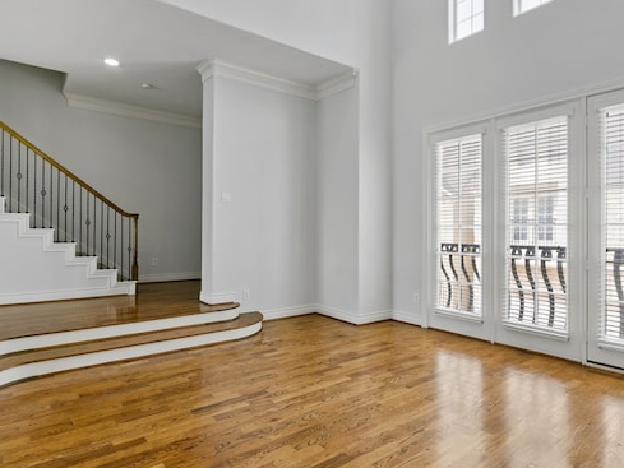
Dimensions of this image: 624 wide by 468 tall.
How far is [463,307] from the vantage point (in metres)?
4.75

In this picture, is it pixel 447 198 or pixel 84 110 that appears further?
pixel 84 110

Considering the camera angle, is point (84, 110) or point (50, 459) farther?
point (84, 110)

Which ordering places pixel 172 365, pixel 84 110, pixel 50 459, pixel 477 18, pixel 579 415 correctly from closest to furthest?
pixel 50 459
pixel 579 415
pixel 172 365
pixel 477 18
pixel 84 110

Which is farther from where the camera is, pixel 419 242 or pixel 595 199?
pixel 419 242

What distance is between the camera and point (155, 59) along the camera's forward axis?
489 centimetres

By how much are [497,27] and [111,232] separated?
6.31 m

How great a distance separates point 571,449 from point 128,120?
7.29 m

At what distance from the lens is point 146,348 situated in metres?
3.92

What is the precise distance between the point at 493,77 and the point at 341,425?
12.8 feet

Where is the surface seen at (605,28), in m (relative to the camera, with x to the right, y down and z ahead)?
(2.59, -1.82, 3.67)

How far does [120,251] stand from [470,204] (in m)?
5.59

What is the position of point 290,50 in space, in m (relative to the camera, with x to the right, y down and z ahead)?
(-0.25, -2.12, 4.67)

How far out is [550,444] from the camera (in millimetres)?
2395

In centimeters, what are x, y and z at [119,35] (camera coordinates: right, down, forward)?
(-207, -213, 429)

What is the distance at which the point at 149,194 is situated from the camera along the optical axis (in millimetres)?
7284

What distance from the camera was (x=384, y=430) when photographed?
8.29 feet

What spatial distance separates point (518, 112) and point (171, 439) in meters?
4.26

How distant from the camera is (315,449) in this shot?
229 centimetres

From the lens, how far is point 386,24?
5563mm

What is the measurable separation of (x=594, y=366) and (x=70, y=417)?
13.8 ft

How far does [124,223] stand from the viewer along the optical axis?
273 inches

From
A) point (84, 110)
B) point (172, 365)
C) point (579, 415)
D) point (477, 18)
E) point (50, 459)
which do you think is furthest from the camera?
point (84, 110)
